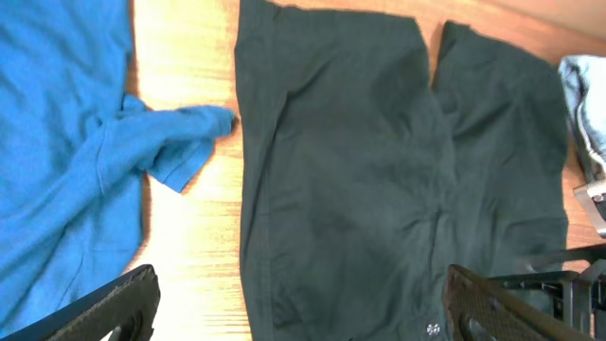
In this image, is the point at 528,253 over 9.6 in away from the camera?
Yes
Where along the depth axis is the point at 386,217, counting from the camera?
Relative to the camera, the point at 386,217 sits at a depth of 16.1 in.
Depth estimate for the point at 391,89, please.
The distance between the lens and the point at 391,89 is 17.5 in.
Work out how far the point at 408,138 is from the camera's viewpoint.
The picture puts the point at 408,138 at a depth of 17.0 in.
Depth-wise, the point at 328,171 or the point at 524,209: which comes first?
In the comparison between the point at 328,171 and the point at 524,209, the closer to the camera is the point at 328,171.
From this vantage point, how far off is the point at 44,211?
The estimated depth of the point at 44,211 from the camera is 10.6 in.
